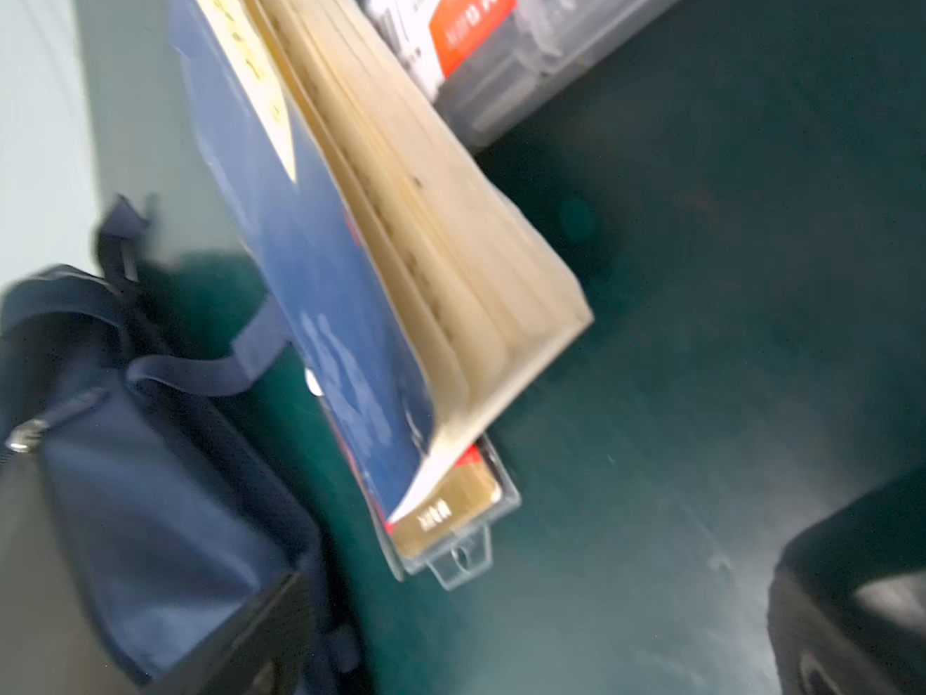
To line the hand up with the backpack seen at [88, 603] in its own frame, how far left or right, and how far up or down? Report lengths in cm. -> left by 20.6, down by 11.8
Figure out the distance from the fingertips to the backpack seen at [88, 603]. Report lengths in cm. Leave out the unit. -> 25.2
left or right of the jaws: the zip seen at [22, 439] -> left
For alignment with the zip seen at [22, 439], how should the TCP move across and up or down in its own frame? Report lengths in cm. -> left by 26.9, down by 7.1
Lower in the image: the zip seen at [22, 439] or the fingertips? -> the fingertips
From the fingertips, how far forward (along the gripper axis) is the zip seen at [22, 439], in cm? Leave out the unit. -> 14.0
